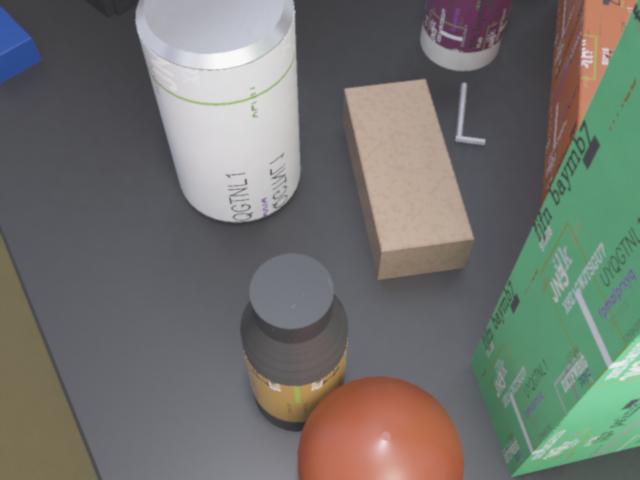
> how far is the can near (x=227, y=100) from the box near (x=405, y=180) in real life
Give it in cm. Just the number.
10.7
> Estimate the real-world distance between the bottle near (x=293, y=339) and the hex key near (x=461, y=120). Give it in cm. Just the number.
21.5
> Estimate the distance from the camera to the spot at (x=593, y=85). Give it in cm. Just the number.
35.9
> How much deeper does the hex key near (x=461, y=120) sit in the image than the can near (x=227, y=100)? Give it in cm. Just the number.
11.8
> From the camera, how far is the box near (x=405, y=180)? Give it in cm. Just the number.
37.8
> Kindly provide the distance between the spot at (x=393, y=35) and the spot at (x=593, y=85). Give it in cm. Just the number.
15.1
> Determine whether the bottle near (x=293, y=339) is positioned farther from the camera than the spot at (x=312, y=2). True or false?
false
